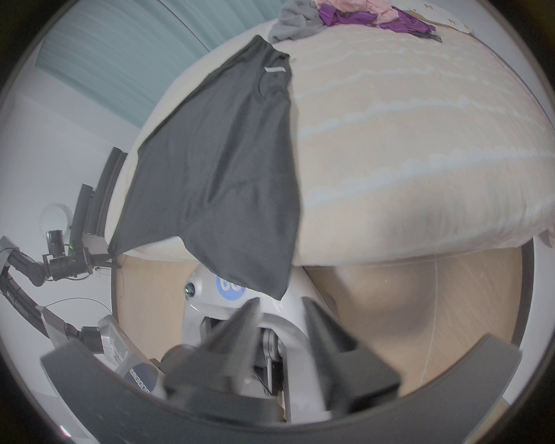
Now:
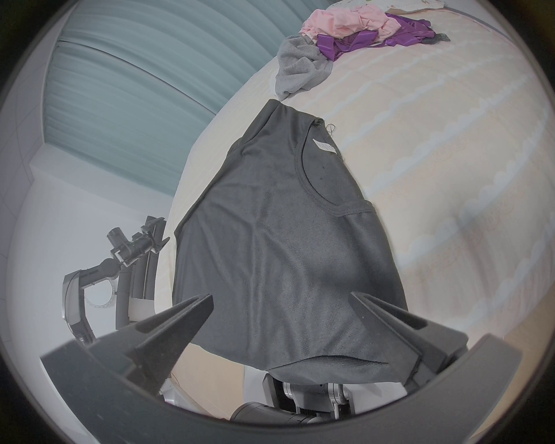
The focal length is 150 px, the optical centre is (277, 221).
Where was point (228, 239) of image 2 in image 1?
[183, 138]
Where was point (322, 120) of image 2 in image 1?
[288, 55]
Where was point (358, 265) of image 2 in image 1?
[271, 133]
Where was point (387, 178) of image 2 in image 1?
[315, 89]
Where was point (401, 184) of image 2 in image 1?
[324, 92]
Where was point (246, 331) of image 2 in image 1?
[174, 206]
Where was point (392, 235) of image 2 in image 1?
[304, 118]
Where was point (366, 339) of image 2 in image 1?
[263, 189]
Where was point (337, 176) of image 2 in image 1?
[279, 85]
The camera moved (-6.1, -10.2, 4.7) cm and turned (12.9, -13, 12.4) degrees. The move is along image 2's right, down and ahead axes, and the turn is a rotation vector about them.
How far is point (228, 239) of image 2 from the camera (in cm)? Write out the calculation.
In image 1: (183, 138)
Lens distortion: too large to triangulate
Depth ~ 27.6 cm
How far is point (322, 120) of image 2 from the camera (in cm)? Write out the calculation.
In image 1: (288, 55)
Lens distortion: too large to triangulate
Depth ~ 20.9 cm
